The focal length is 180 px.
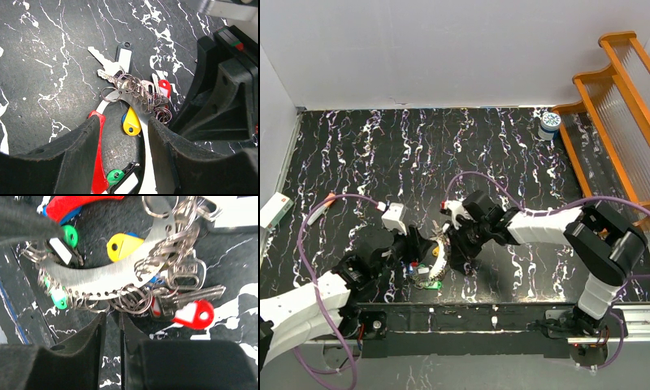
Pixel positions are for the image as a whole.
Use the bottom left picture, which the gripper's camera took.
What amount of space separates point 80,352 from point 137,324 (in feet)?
0.290

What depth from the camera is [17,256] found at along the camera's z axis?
213 mm

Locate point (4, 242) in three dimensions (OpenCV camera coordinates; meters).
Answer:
(-0.065, -0.026, 0.088)

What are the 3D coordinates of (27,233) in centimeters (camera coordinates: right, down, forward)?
(-4.8, -2.8, 8.0)

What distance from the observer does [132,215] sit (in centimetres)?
13.0

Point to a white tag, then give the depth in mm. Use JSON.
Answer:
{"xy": [249, 210], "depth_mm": 94}

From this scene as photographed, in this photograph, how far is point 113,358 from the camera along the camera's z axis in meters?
0.170

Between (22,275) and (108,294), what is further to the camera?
(22,275)

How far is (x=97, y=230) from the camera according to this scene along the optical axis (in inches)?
5.80

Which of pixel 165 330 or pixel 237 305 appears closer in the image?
pixel 237 305

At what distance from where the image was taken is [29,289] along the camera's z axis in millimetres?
219

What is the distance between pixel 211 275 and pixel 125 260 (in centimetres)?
5.9

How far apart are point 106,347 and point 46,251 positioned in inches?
4.36

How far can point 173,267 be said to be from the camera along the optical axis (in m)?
0.119

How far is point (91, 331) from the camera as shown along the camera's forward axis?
97 millimetres

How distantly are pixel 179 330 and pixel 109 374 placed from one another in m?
0.093

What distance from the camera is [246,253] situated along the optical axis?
102 mm

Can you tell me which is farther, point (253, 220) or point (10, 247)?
point (10, 247)
